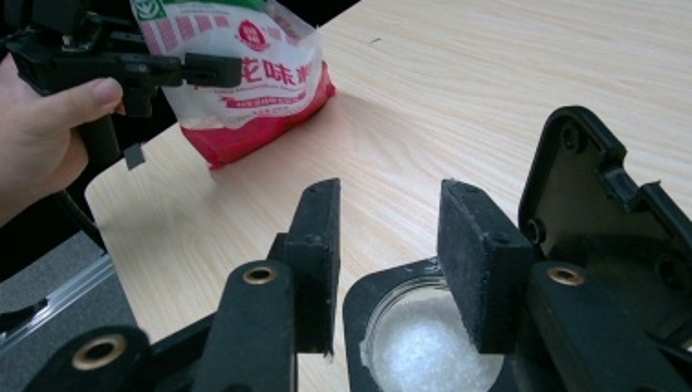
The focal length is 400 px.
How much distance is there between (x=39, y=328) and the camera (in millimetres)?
1199

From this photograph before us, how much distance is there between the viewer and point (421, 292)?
18.8 cm

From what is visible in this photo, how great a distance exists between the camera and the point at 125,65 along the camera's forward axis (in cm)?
26.0

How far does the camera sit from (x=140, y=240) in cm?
38.2

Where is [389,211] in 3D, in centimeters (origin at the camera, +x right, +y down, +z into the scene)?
(3.5, 1.2, 31.7)

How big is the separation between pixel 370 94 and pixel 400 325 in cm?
29.6

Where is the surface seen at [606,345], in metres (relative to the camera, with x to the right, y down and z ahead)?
(0.036, 0.021, 0.054)

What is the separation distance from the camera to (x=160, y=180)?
0.43 metres

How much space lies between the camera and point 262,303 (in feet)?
0.20

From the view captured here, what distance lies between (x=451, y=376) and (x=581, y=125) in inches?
4.26

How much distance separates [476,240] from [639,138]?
0.968 feet

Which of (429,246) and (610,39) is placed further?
(610,39)

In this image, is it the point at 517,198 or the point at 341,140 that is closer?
the point at 517,198

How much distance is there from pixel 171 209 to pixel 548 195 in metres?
0.35

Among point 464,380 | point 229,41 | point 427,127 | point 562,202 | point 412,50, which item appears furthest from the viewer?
point 412,50

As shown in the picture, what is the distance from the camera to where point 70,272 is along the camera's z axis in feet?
4.35

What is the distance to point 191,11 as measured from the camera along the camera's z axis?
0.27 metres

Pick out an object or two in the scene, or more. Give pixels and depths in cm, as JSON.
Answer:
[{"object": "lid", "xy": [612, 224], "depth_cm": 10.9}, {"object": "bag", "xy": [253, 87], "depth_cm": 31.4}]
